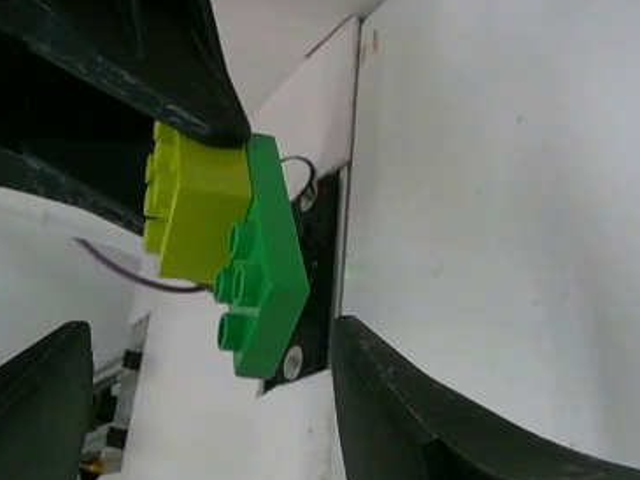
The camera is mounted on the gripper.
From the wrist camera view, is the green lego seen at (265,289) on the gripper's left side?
no
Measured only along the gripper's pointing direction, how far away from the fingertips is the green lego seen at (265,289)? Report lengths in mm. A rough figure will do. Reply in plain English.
About 7 millimeters.
